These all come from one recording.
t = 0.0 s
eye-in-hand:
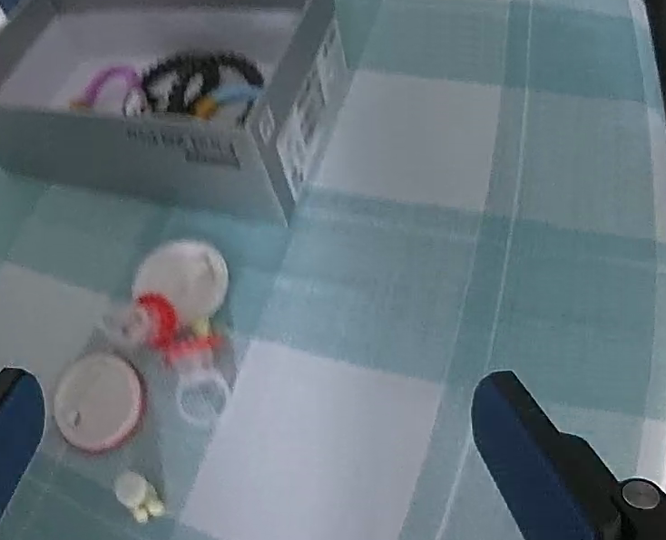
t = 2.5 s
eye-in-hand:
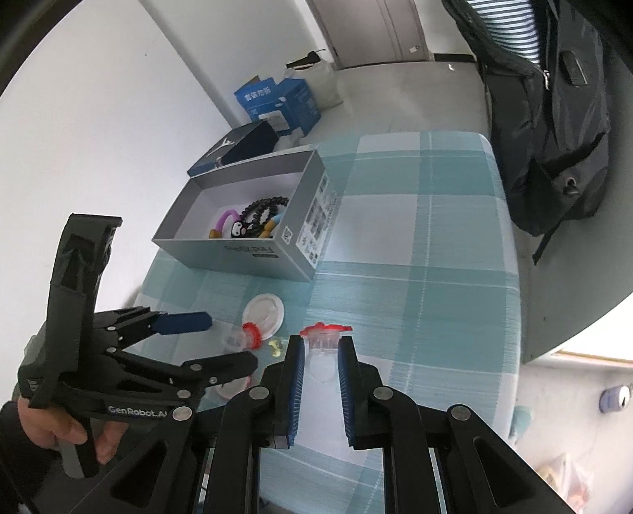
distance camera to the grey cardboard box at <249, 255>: 19.5cm
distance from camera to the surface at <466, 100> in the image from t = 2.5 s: 99.6cm
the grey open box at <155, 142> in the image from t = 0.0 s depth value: 20.2cm
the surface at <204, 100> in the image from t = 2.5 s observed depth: 97.5cm
